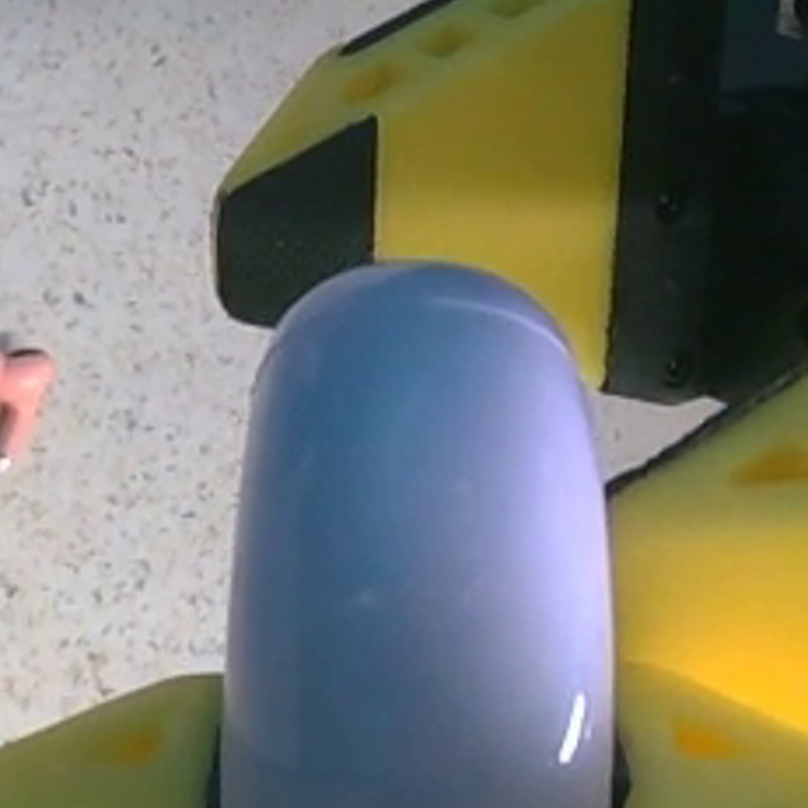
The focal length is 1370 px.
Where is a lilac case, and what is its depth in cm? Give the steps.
Position in the image: (421, 641)
Edges: (225, 678), (613, 678)
Apparent size = 613 - 225 = 388 px
True size ~ 1.9 cm
Depth = focal length * true size / apparent size = 1370 * 1.9 / 388 = 6.7 cm
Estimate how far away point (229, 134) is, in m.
0.46
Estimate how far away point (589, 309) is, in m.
0.18
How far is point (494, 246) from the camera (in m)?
0.17
